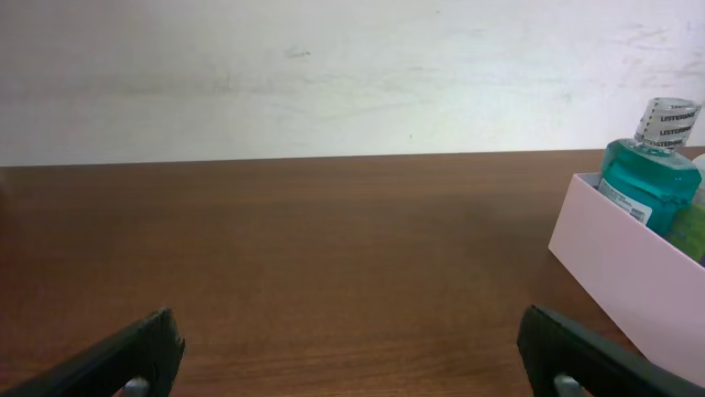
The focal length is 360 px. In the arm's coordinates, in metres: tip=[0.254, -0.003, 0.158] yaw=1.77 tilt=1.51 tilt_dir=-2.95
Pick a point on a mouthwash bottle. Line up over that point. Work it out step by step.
Mouthwash bottle: at (650, 175)
Going straight down, the gripper lands: below the picture
Offset right in the picture: about 0.240 m
Offset up in the picture: about 0.191 m
Picture right, in the arm's axes = (cos(yaw), sin(yaw)) = (cos(1.77), sin(1.77)) = (-0.198, 0.980)
Picture up, in the arm's axes = (-sin(yaw), cos(yaw)) = (-0.980, -0.198)
Move = offset right * picture right + offset up * picture up = 0.240 * (-0.198, 0.980) + 0.191 * (-0.980, -0.198) = (-0.235, 0.197) m
Goal = tip + move = (0.254, -0.003) + (-0.235, 0.197) = (0.019, 0.194) m
Distance to move = sqrt((-0.235)^2 + 0.197^2) = 0.307 m
Lined up to begin with (within 0.02 m)? 0.307 >= 0.02, so no
